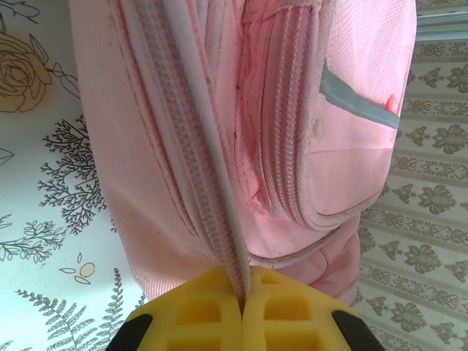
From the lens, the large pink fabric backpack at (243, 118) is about 11.5cm away.
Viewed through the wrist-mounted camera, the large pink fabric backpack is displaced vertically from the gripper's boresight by 4.2cm up.
